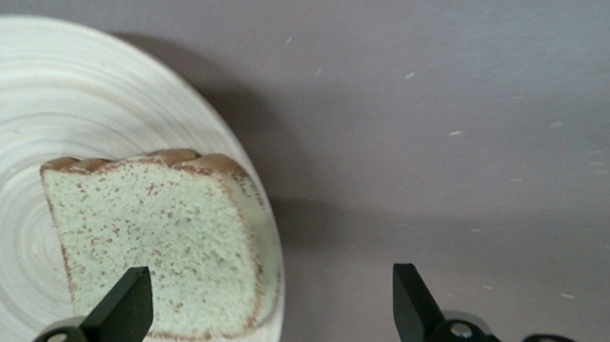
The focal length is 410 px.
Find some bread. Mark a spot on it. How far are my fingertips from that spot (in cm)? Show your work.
Where the fingertips would meet: pixel (272, 272), depth ~ 16.4 cm
Bread: pixel (181, 212), depth ~ 22.0 cm
Ahead = object depth - fingertip depth = 22.0 - 16.4 = 5.6 cm
Right of the fingertips ~ -5.3 cm
Down from the fingertips ~ -1.2 cm
Total distance = sqrt(ahead**2 + right**2 + down**2) = sqrt(5.6**2 + (-5.3)**2 + (-1.2)**2) = 7.8 cm
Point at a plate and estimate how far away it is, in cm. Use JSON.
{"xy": [51, 88], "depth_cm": 24.4}
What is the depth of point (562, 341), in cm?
9.4
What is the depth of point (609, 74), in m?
0.235
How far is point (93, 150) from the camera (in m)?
0.261
